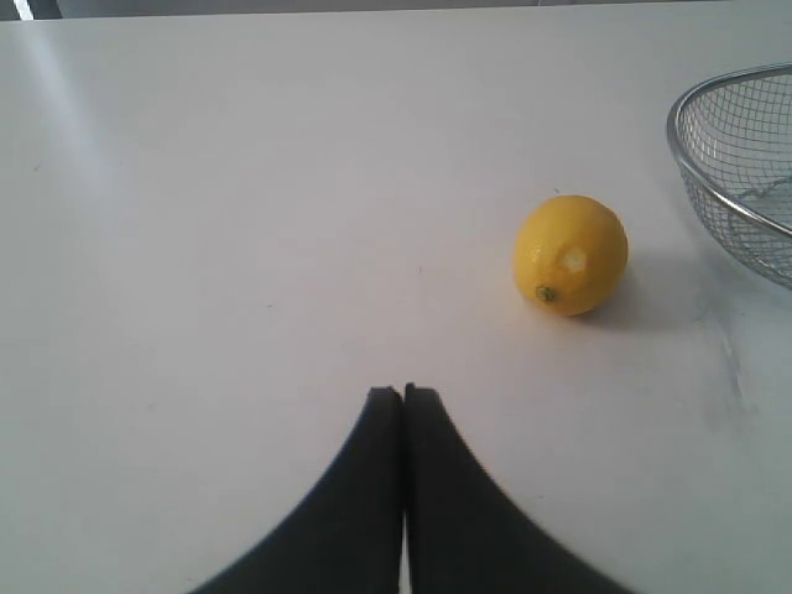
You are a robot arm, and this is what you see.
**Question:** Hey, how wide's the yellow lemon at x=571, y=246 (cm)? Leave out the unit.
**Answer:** 5.2

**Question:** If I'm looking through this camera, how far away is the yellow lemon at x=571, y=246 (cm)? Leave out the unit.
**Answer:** 28.5

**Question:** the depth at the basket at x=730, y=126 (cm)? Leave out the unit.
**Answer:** 40.2

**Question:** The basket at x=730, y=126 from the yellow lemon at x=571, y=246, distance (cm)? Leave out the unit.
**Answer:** 19.8

